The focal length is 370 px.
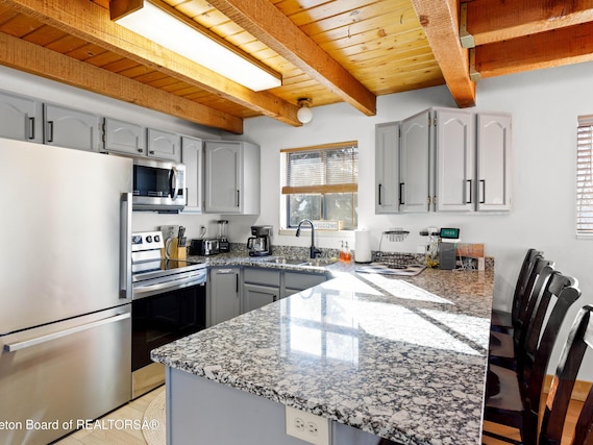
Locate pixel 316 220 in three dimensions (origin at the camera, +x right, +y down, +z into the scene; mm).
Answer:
(206, -22, 3906)

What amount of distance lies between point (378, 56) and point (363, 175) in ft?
3.94

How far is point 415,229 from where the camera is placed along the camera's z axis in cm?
335

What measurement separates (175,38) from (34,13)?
2.23 feet

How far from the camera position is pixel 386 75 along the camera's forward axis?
2.99 meters

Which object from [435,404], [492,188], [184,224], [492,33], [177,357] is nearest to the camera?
[435,404]

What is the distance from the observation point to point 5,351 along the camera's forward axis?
1.88m

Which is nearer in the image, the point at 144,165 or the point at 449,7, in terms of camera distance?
the point at 449,7

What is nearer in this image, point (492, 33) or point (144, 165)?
point (492, 33)

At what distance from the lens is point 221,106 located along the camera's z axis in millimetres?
3837

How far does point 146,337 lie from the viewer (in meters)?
2.72

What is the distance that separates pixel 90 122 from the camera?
2711 mm

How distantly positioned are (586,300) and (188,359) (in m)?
2.95

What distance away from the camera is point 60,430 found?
2138 mm

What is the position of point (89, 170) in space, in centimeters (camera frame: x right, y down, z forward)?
(-131, -33, 227)

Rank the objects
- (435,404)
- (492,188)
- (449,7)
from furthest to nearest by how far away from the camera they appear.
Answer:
1. (492,188)
2. (449,7)
3. (435,404)

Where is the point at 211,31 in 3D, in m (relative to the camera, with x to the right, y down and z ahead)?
(-0.52, -1.16, 2.23)

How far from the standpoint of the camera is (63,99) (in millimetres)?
2834

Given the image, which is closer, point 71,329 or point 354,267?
point 71,329

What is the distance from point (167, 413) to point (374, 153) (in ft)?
9.53

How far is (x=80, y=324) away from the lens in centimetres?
222

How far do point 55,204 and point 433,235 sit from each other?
2.80 meters

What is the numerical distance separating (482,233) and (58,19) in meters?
3.17
